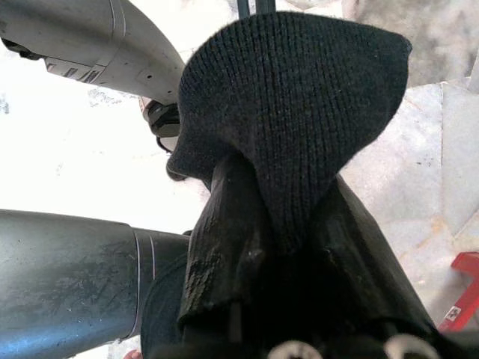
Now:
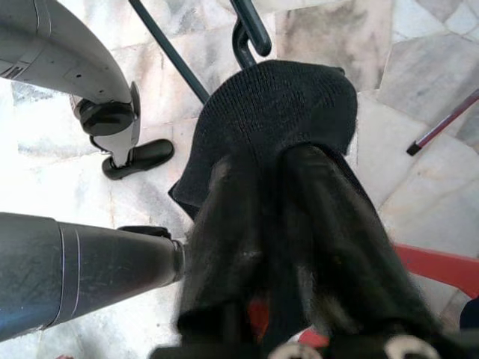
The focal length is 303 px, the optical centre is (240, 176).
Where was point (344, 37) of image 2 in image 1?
[425, 19]
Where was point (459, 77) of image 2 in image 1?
out of view
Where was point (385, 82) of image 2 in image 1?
[477, 69]
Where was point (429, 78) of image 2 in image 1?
out of view
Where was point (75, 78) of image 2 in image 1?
[146, 79]
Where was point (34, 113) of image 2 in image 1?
[107, 118]
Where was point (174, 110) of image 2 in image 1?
hidden
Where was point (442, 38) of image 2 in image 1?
out of view
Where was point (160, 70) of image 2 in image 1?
hidden
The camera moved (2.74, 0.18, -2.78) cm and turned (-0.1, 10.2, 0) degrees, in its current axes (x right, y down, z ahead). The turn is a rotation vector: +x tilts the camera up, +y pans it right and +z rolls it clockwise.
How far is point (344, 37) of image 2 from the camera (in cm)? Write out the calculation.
Same point in image 1: (425, 19)
Lens distortion: small
Without the rotation = (425, 19) rotated by (0.1, -10.2, 0) degrees = (358, 32)
Parallax in x = 358 − 344 = 14 px
Pixels from centre = 358 − 240 = 118 px
Depth = (focal length × move right − pixels from centre × move ahead) / parallax = (303 × 2.74 − 118 × (-2.78)) / 14 = (830.22 − (-328.04)) / 14 = 1158.26 / 14 = 82.7 cm
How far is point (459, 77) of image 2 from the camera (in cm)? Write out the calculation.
Same point in image 1: out of view, so can't triangulate
Estimated depth ≈ 80.6 cm
